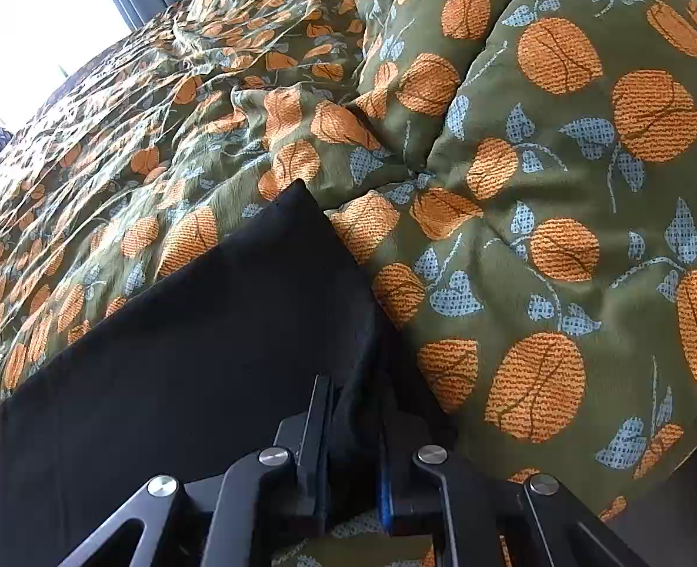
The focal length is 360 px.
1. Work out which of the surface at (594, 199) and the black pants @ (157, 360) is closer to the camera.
surface at (594, 199)
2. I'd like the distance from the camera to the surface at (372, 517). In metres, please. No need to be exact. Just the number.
0.10
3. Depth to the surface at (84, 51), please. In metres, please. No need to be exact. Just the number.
1.48
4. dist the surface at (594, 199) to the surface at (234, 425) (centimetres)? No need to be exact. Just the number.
16
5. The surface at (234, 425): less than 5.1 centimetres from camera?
nope
